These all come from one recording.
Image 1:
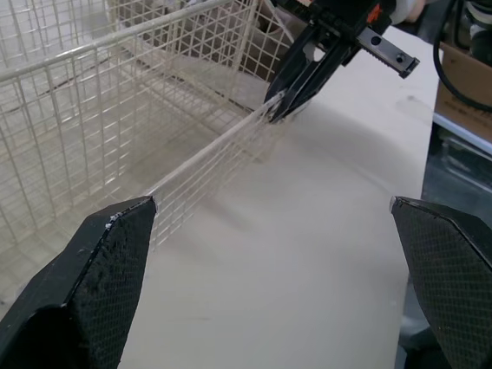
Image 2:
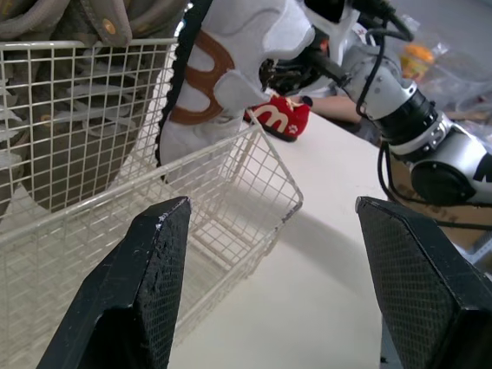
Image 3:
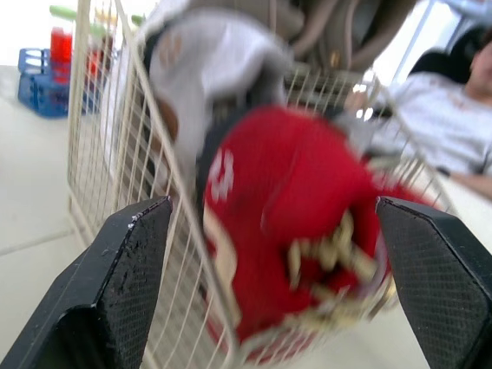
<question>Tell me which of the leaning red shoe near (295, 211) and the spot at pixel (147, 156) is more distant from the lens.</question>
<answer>the spot at pixel (147, 156)</answer>
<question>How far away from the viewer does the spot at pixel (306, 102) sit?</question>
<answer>11.4 inches</answer>
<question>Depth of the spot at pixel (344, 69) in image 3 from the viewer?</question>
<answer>10.9 inches</answer>
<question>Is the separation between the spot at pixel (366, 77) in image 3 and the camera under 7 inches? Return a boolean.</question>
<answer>false</answer>
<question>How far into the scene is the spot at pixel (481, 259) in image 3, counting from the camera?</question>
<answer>2.5 inches</answer>
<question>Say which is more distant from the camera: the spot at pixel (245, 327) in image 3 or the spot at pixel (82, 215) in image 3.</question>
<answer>the spot at pixel (82, 215) in image 3</answer>
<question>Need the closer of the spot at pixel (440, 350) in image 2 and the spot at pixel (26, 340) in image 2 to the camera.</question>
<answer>the spot at pixel (440, 350) in image 2</answer>
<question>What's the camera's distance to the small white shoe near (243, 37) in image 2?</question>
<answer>9.0 inches</answer>
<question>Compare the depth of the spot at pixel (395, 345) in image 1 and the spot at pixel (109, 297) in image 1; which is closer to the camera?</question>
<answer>the spot at pixel (109, 297) in image 1</answer>
